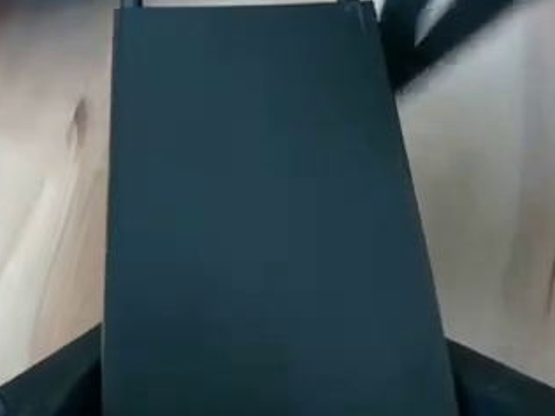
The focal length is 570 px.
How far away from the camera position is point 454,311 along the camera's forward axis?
0.499 ft

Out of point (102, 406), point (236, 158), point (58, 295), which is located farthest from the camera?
point (58, 295)

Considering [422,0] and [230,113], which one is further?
[422,0]

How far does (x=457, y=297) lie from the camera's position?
15.4 centimetres

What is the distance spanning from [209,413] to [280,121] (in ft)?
0.17

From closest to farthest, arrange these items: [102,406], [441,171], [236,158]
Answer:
[102,406]
[236,158]
[441,171]

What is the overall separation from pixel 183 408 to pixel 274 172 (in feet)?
0.13

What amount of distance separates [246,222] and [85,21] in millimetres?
130

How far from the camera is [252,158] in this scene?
0.10m

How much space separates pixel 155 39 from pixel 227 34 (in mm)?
14

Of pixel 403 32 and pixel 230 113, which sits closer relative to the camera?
pixel 230 113

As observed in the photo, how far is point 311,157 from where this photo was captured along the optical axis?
0.321 ft

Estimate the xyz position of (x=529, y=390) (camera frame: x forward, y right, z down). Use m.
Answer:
(0.079, 0.033, 0.025)

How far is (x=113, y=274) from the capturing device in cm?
8.4

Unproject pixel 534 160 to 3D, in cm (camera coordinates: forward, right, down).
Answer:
(17.9, 7.5, -1.4)

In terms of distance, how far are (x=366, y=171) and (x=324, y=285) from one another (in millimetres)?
22

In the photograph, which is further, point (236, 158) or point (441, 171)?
point (441, 171)

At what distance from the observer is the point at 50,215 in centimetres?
15.1

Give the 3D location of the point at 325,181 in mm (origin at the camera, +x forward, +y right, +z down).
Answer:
(96, 8, -4)

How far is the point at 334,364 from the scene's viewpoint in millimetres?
81

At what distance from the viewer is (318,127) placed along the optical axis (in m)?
0.10

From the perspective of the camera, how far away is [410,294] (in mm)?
88

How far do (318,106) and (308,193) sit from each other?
0.02 metres
